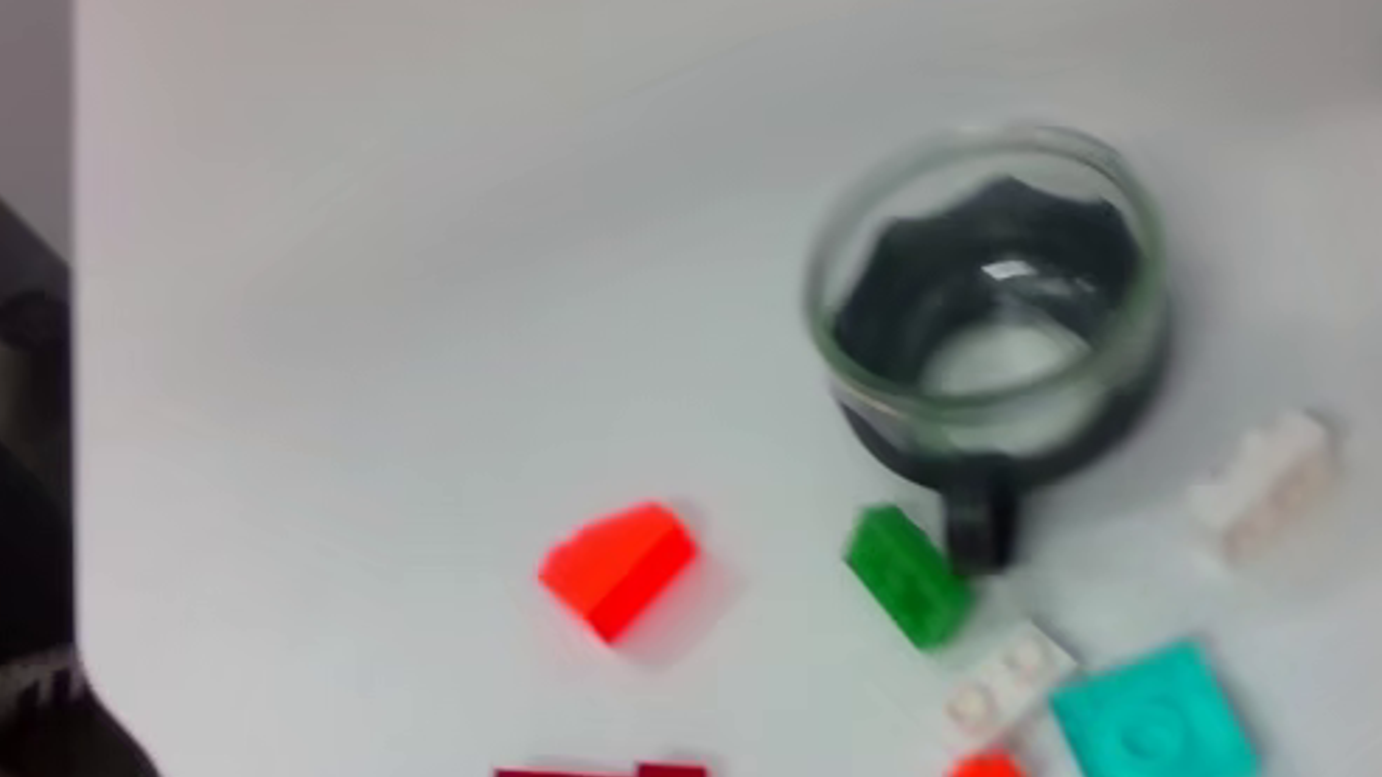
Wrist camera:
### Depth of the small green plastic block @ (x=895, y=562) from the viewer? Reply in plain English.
The scene depth at the small green plastic block @ (x=895, y=562) is 36.7 centimeters.

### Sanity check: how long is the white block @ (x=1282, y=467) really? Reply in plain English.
The physical length of the white block @ (x=1282, y=467) comes to roughly 3.3 centimeters.

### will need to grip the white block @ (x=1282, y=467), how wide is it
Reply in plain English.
The true width of the white block @ (x=1282, y=467) is 1.9 centimeters.

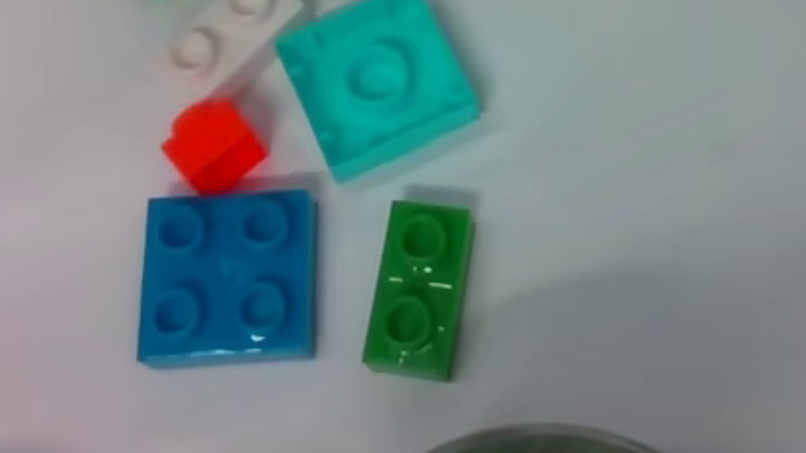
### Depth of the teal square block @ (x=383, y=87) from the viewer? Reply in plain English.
The scene depth at the teal square block @ (x=383, y=87) is 24.2 centimeters.

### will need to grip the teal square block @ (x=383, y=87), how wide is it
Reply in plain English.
The true width of the teal square block @ (x=383, y=87) is 3.1 centimeters.

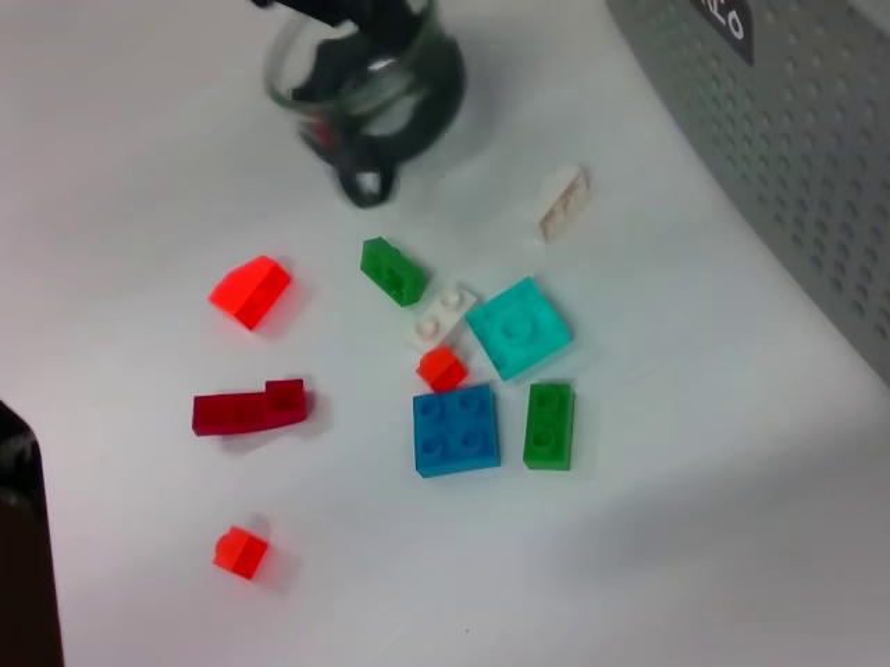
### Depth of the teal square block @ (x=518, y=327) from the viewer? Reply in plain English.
The scene depth at the teal square block @ (x=518, y=327) is 33.3 centimeters.

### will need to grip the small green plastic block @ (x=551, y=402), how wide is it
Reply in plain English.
The true width of the small green plastic block @ (x=551, y=402) is 1.6 centimeters.

